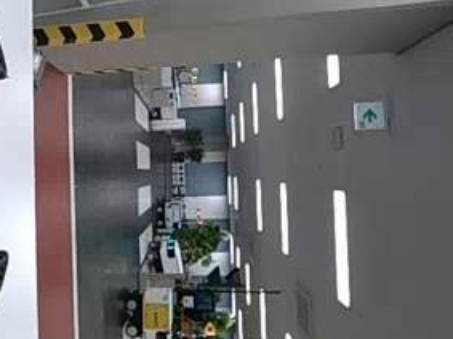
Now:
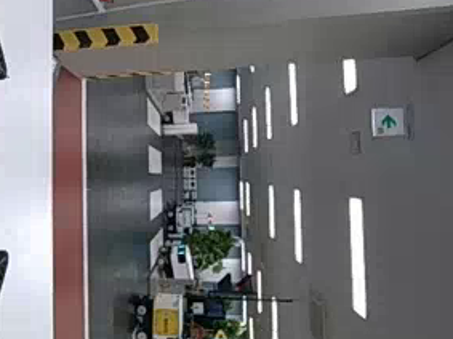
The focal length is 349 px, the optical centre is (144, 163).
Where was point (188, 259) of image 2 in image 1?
[177, 254]
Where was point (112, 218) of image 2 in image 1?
[101, 214]
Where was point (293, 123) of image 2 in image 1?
[279, 118]
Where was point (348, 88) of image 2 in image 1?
[331, 83]
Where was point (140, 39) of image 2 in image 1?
[124, 34]
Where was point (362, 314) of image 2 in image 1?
[346, 303]
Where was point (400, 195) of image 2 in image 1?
[382, 187]
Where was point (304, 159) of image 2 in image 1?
[290, 153]
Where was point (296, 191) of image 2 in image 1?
[283, 184]
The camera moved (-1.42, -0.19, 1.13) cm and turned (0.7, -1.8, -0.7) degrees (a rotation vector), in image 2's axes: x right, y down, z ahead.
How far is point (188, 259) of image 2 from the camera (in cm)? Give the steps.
In image 1: (177, 254)
Lens distortion: small
Corrected for the turn = (177, 254) rotated by (-0.7, 1.8, 0.7) degrees = (187, 259)
Disparity in x = 187 - 188 = -1 px, too small to triangulate
Depth ≈ 727.9 cm
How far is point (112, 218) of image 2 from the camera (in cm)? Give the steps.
In image 1: (101, 214)
Lens distortion: small
Corrected for the turn = (101, 214) rotated by (-0.7, 1.8, 0.7) degrees = (111, 218)
Disparity in x = 111 - 112 = -1 px, too small to triangulate
Depth ≈ 418.2 cm
